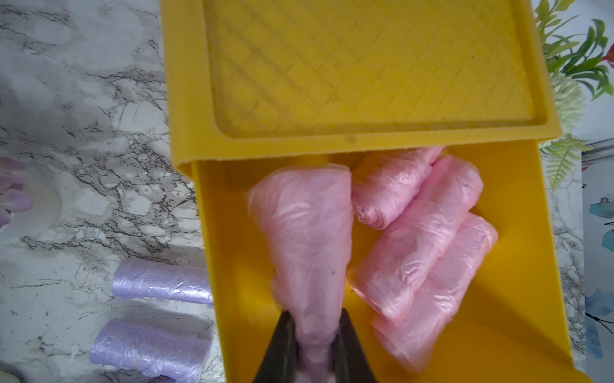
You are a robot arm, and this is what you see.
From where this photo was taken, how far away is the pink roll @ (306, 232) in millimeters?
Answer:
74
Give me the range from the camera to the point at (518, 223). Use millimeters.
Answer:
138
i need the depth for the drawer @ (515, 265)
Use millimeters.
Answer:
143
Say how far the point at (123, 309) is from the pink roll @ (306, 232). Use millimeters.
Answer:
278
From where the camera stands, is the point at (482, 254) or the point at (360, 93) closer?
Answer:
point at (360, 93)
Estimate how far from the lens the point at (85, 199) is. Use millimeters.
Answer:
235
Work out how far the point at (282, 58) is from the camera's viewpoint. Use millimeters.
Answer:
74
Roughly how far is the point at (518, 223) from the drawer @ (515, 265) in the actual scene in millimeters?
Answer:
27
